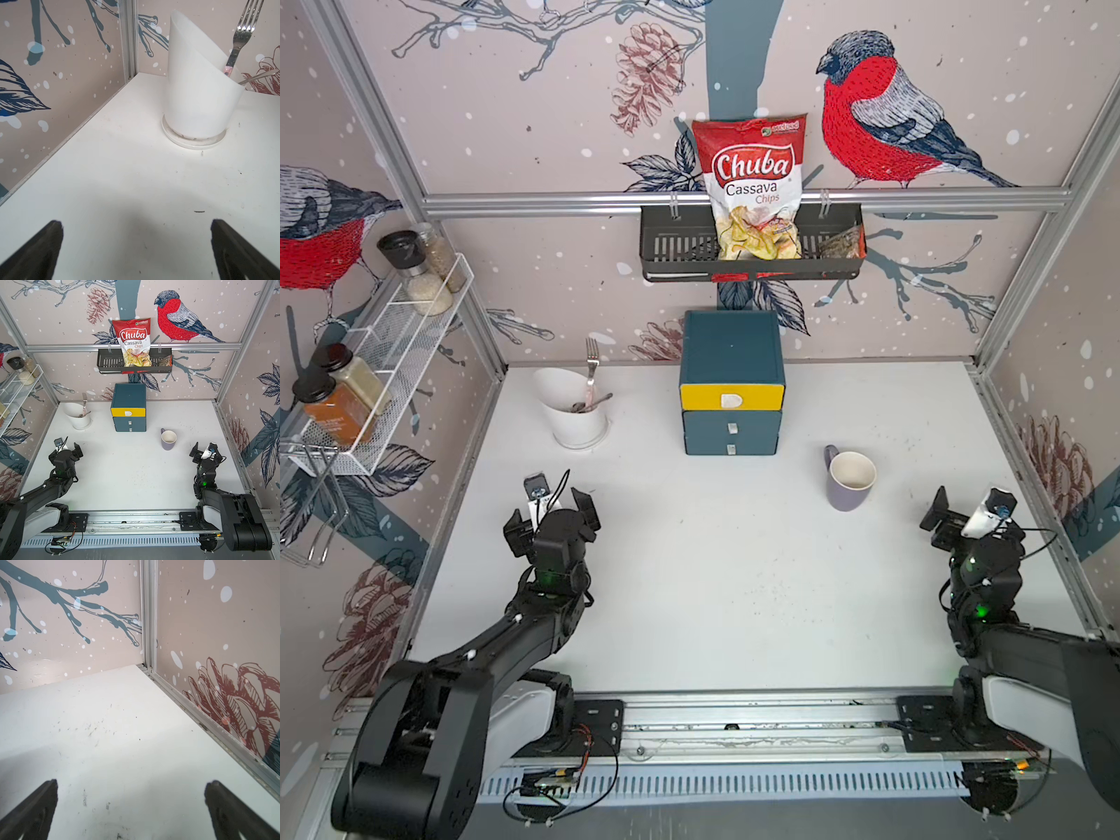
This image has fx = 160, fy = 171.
Question: Between the spot at pixel column 110, row 717 and the spot at pixel column 32, row 648, which is nearer the lens?
Answer: the spot at pixel column 110, row 717

Question: What is the distance between the camera and the spot at pixel column 267, row 726? I need it in centimetres.
Answer: approximately 29.5 cm

Question: Depth to the spot at pixel column 145, row 575, please. I need it in centimetres.
Answer: approximately 47.6 cm

Question: Which is the far one, the spot at pixel column 270, row 780 or the spot at pixel column 50, row 667?
Answer: the spot at pixel column 50, row 667

Question: What's the z-distance of the spot at pixel column 260, row 642 from the camera? I need it in centimetres.
Answer: approximately 27.1 cm

